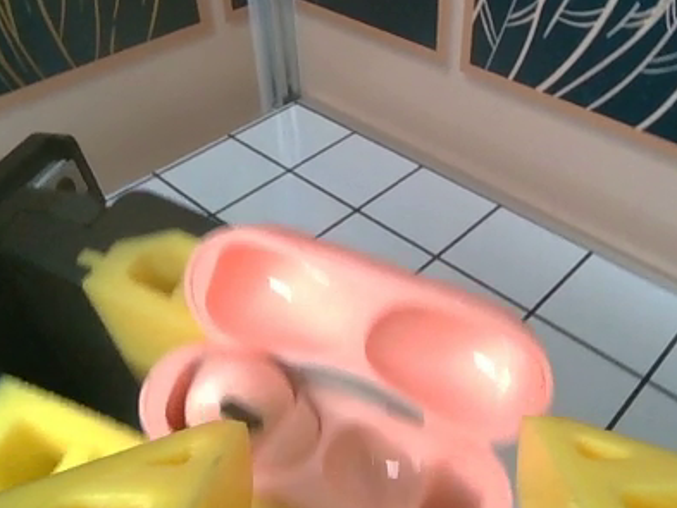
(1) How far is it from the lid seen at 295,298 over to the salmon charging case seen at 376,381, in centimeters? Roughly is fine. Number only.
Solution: 2
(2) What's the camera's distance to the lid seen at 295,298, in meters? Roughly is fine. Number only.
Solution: 0.11
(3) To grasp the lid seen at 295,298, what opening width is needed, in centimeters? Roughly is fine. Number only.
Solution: 2
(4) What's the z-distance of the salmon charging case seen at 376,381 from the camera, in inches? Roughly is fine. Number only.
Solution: 4
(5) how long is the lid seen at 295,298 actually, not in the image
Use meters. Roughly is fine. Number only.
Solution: 0.06
